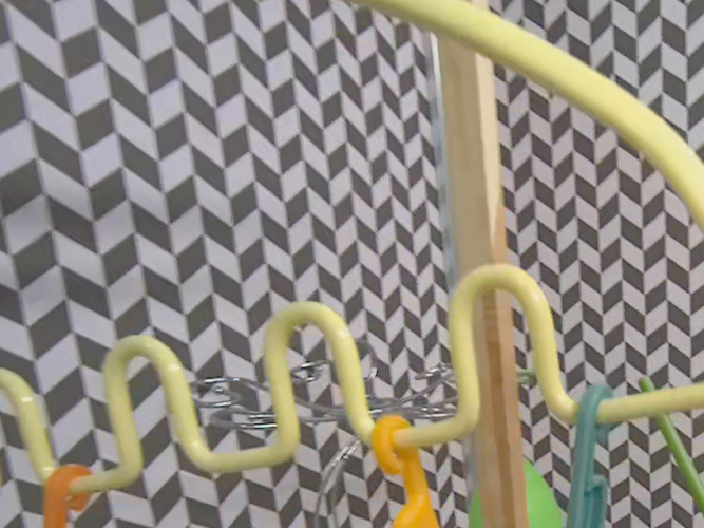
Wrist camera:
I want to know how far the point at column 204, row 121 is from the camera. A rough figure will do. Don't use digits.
Sixty-two centimetres.

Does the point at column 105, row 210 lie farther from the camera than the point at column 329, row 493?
No.

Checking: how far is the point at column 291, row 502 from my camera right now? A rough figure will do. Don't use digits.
Sixty-four centimetres.

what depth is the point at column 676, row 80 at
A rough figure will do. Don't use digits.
Sixty-three centimetres.

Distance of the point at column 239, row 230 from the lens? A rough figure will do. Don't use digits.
Sixty-three centimetres.

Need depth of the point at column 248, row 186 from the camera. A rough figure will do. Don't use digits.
Sixty-four centimetres.

